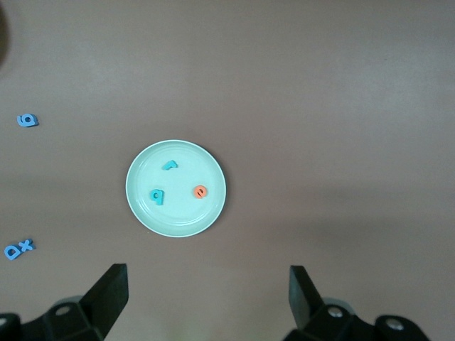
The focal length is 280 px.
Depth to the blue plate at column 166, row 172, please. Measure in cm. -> ~55.9 cm
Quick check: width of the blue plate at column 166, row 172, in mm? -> ~198 mm
